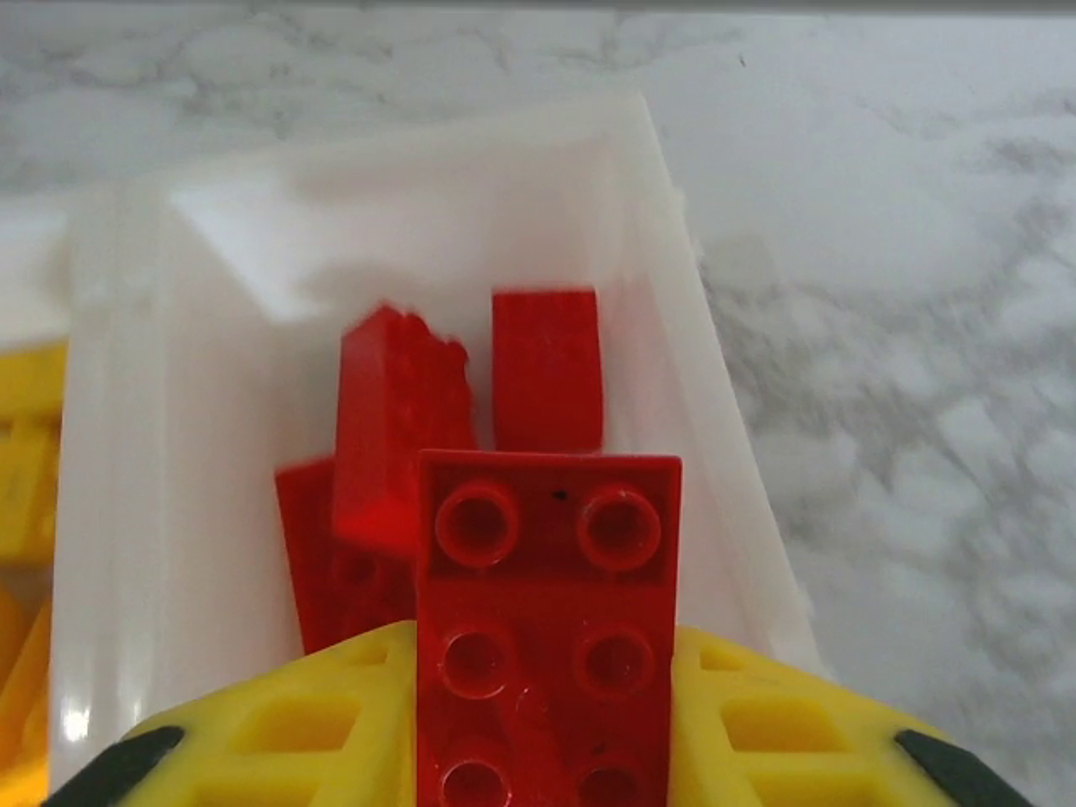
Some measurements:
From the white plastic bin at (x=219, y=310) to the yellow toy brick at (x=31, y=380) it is 6.8 centimetres.
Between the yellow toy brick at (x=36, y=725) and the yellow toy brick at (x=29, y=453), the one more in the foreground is the yellow toy brick at (x=36, y=725).
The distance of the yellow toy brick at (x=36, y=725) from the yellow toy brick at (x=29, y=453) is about 7.0 centimetres.
